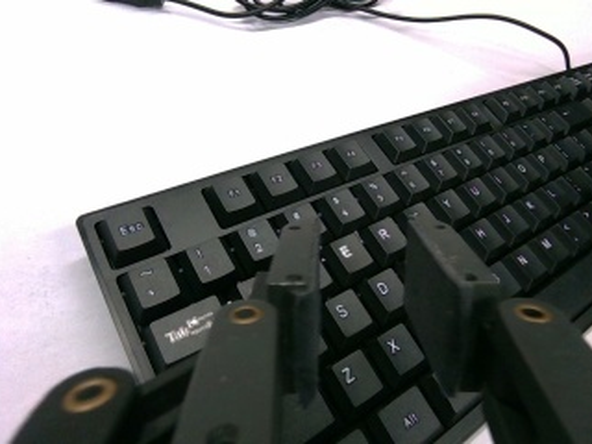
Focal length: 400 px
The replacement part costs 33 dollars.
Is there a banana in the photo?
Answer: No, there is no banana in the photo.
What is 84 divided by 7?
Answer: 84 divided by 7 is 12.
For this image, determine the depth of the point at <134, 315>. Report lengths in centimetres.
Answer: 13.0cm
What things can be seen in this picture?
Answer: A black keyboard, a black cable and a dark two-fingered gripper can be seen over a white surface.
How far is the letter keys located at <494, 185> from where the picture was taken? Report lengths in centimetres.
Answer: 18.6cm
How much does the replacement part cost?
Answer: The replacement part costs 33 dollars.
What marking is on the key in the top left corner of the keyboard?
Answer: The letters Esc
